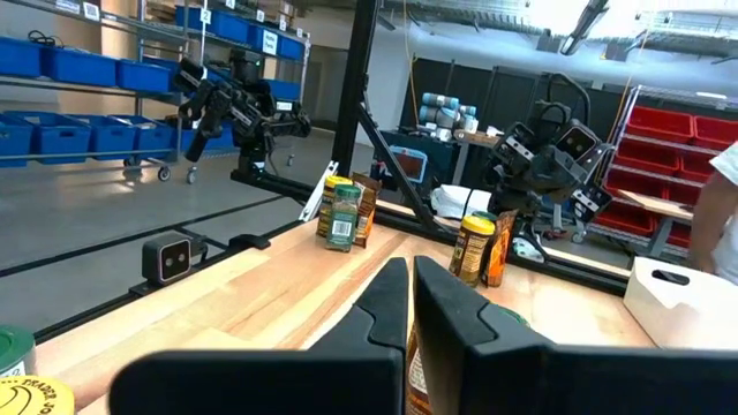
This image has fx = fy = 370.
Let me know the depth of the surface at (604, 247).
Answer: about 12.6 feet
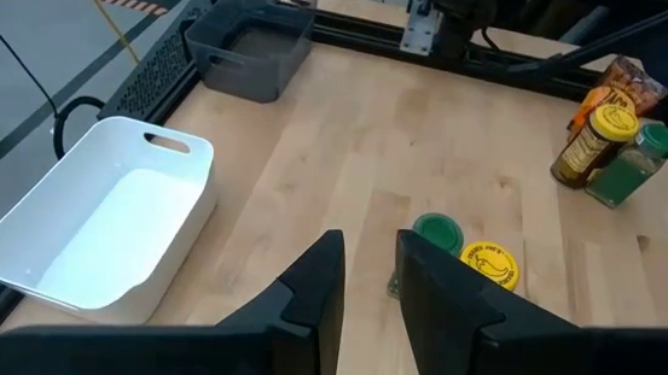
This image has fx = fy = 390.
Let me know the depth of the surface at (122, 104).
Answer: about 1.8 feet
